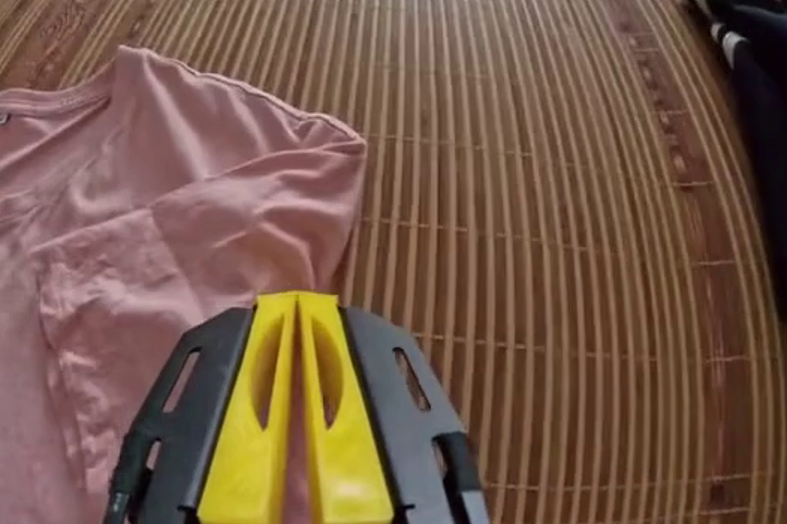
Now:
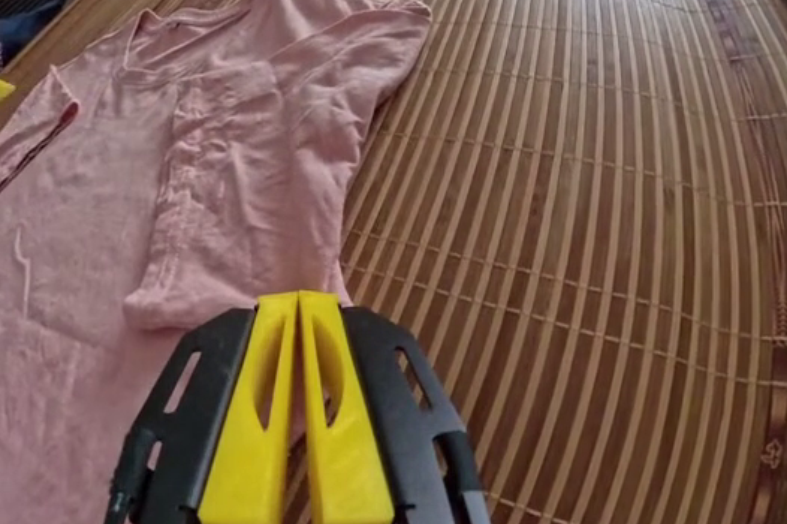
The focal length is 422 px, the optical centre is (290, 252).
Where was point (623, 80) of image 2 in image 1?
[598, 239]
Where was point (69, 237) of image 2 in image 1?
out of view
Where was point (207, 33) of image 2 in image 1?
[53, 135]
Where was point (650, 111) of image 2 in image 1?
[624, 280]
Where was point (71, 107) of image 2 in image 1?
out of view
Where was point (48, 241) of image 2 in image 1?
out of view
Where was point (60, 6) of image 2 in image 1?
out of view
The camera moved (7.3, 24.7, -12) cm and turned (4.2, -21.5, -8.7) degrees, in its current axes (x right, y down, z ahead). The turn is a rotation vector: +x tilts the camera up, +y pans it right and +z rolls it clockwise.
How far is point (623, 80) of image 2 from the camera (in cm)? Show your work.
Same point in image 1: (598, 239)
Lens distortion: too large to triangulate
Depth: about 34.6 cm
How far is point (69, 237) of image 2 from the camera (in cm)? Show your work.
Same point in image 1: out of view, so can't triangulate
Depth: about 54.4 cm
